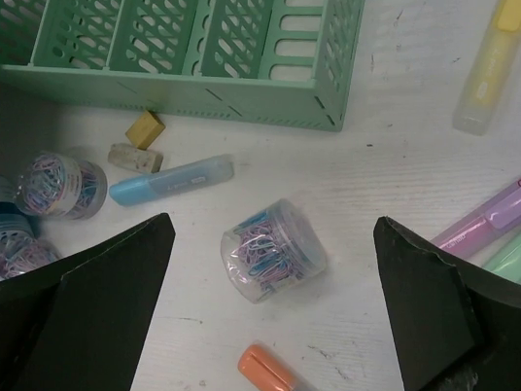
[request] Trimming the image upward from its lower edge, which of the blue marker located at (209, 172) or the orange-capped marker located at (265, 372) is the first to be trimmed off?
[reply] the orange-capped marker
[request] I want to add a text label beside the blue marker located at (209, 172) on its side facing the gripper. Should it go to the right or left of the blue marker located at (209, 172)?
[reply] right
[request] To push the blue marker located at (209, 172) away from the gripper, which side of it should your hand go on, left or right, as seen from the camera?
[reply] right
